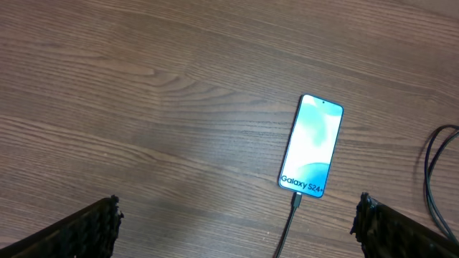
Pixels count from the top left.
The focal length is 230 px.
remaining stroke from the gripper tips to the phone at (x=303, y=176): 22.6 cm
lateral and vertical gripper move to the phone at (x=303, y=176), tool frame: 11.6 cm right and 15.6 cm down
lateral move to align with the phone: 11.6 cm right
